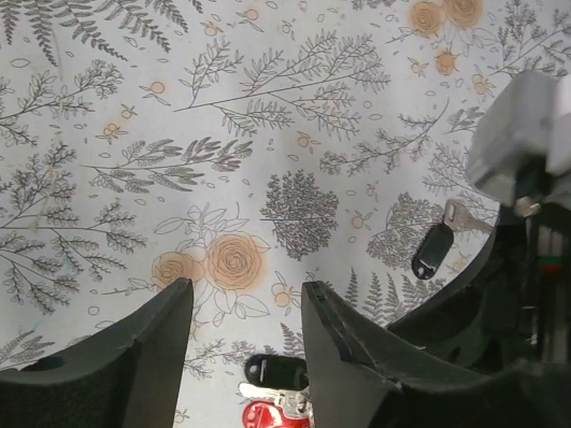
Prompt: Would the hand remain short of the small silvery metal key at (459, 219) following a 19 cm forward move along its axis? (Y/N)
Response: N

Prompt: Is the small silvery metal key at (459, 219) right of the gripper or left of it?
Response: right

Prompt: How should I move, left or right, to get my gripper in line with the black tag at (436, 246)?
Response: right

